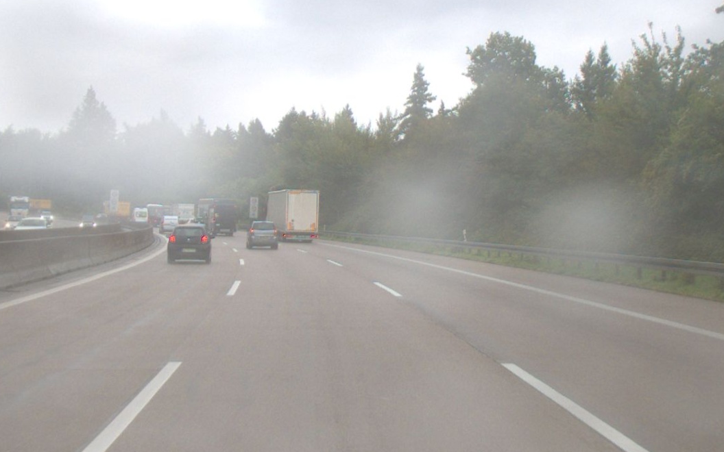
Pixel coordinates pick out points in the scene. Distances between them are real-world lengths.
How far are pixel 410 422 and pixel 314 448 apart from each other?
4.15 ft

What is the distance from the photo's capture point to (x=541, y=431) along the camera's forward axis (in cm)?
842

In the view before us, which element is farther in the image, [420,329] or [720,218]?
[720,218]

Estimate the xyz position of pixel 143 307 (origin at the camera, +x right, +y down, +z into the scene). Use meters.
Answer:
(-4.05, 1.44, 20.51)

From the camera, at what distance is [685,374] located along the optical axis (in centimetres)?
1165

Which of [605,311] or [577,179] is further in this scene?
[577,179]

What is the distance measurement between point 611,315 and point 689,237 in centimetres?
1852

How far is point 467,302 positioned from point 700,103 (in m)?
23.7

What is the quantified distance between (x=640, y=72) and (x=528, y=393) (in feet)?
145

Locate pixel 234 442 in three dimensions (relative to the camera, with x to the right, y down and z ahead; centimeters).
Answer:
(-92, 149, 795)

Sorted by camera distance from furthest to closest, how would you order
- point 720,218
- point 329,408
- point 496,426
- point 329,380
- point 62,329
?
point 720,218 → point 62,329 → point 329,380 → point 329,408 → point 496,426

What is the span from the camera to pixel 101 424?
8.50 meters

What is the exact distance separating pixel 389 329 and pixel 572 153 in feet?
164

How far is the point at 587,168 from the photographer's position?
2452 inches

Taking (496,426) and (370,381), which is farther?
(370,381)

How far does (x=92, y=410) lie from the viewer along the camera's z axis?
9092 mm

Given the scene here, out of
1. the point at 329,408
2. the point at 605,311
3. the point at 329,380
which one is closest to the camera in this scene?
the point at 329,408

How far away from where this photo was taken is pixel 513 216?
64.8m

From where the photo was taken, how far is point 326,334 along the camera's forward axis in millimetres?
15606

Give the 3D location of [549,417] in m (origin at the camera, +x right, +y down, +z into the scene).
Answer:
(1.53, 1.49, 9.06)

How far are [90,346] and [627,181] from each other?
39.1m

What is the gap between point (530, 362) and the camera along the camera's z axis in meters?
12.8

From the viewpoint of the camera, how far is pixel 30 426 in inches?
327
